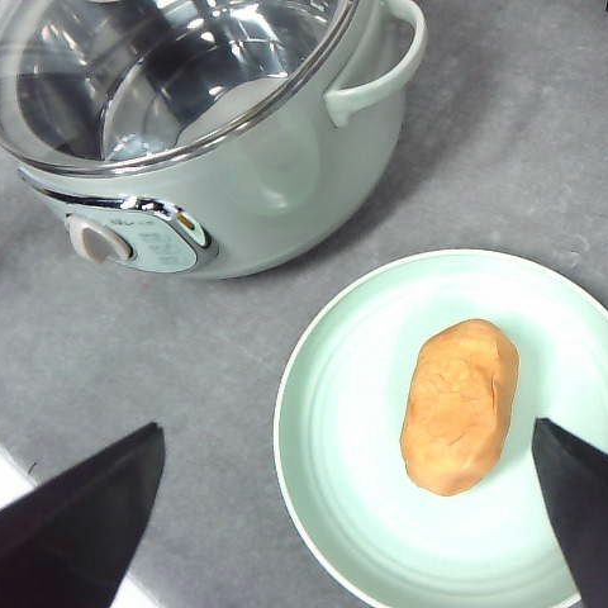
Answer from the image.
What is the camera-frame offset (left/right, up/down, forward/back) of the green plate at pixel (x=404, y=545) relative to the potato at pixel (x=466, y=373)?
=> Left 2.7 cm / down 9.5 cm / forward 2.9 cm.
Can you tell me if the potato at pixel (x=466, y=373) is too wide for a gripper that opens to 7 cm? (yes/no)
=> No.
